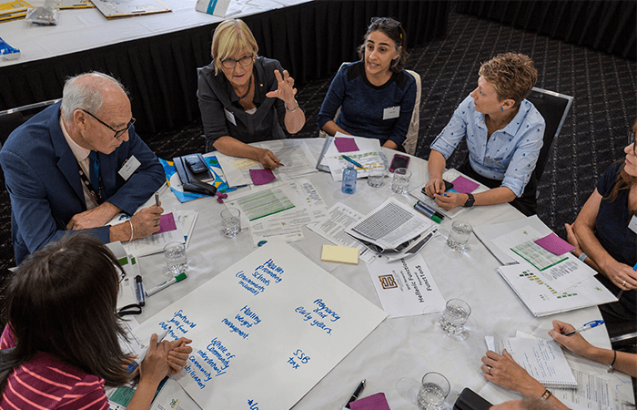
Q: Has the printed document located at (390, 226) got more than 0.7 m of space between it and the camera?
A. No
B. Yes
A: B
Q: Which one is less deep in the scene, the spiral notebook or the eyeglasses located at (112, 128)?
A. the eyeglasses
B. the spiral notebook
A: B
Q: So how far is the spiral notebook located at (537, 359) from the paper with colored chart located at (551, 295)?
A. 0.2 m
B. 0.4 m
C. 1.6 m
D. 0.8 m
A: A
